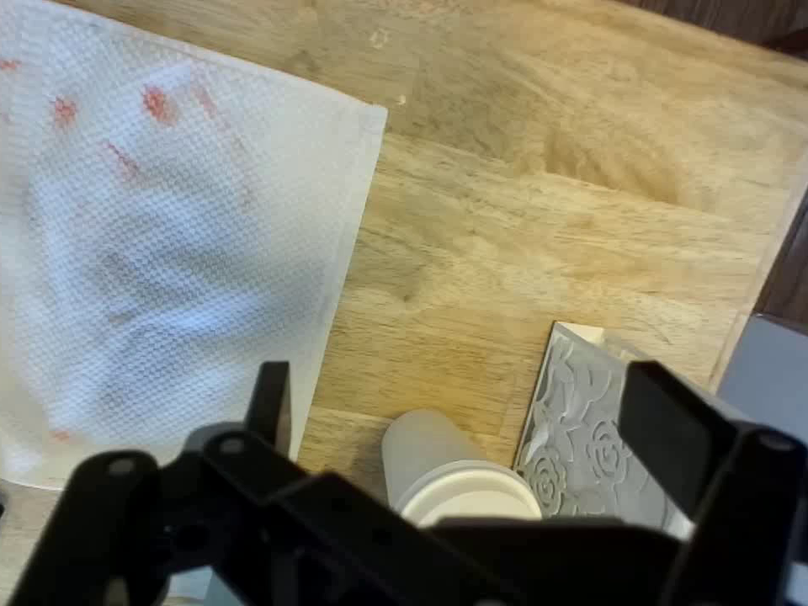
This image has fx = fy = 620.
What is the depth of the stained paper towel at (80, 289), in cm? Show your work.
Actual size ≈ 30.4 cm
Edge pixels: (28, 484), (150, 34)
Size in pixels = √((150 − 28)² + (484 − 34)²) = 466 px
Depth = focal length × actual size ÷ size in pixels = 620 × 30.4 ÷ 466 = 40.4 cm
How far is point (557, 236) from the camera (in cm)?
42.7
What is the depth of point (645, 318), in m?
0.46
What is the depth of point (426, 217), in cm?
40.9
